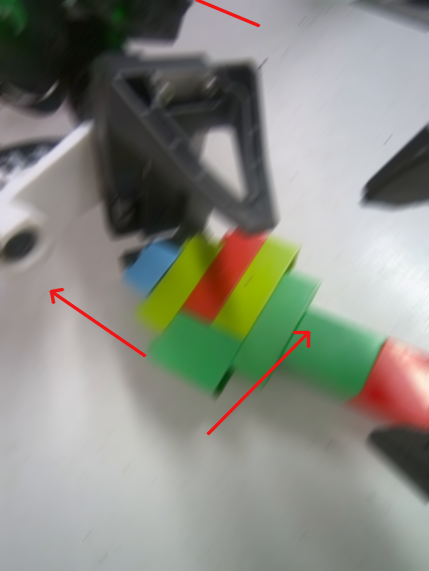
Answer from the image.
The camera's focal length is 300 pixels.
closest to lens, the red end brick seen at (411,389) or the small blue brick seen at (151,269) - The red end brick.
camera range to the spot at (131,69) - 12.8 centimetres.
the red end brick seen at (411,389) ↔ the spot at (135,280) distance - 15.1 centimetres.
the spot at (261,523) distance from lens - 15.0 centimetres.
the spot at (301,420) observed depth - 17.2 centimetres.
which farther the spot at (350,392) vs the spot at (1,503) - The spot at (1,503).
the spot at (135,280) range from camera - 18.6 centimetres.
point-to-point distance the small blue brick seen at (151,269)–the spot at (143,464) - 12.3 centimetres.
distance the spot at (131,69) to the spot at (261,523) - 22.1 centimetres.
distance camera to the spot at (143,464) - 18.0 centimetres.
